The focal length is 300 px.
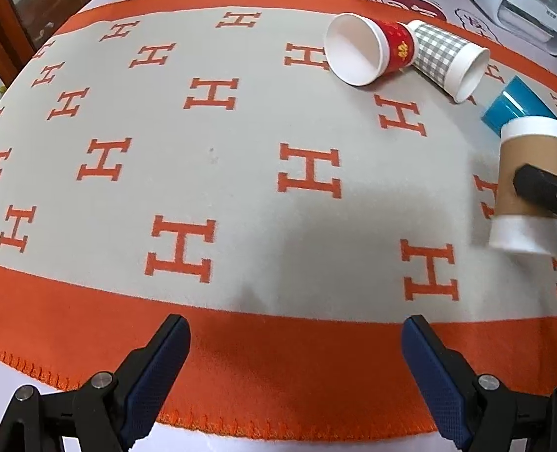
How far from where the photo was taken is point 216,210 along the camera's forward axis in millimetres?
203

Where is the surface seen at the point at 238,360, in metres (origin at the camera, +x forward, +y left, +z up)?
(0.165, 0.024, -0.079)

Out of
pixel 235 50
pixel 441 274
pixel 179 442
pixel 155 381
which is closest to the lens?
pixel 155 381

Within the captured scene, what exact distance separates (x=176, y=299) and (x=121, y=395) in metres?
0.114

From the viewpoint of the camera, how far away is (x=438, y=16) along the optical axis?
361 millimetres

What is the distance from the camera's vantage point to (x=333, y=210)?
0.206 metres

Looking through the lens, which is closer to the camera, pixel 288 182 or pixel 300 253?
pixel 300 253

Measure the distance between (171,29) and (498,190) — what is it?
380mm

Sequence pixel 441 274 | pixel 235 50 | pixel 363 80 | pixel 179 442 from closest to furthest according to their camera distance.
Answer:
pixel 179 442, pixel 441 274, pixel 363 80, pixel 235 50

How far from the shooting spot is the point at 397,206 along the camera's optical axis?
0.686 ft

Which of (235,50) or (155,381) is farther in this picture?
(235,50)

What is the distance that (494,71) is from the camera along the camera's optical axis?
0.999 ft

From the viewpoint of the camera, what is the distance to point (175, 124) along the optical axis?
0.234 meters

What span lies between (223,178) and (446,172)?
0.181m

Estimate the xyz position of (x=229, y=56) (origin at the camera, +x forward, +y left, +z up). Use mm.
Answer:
(273, 51, 174)

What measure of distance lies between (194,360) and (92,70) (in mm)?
334

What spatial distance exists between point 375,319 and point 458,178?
144 millimetres

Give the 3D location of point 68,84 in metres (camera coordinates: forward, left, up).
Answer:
(0.265, 0.250, 0.169)

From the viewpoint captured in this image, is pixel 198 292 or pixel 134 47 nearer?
pixel 198 292

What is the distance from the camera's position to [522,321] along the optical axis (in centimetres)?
17.3

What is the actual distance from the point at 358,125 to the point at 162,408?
0.255 m

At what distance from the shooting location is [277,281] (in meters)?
0.185

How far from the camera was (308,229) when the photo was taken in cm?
20.0
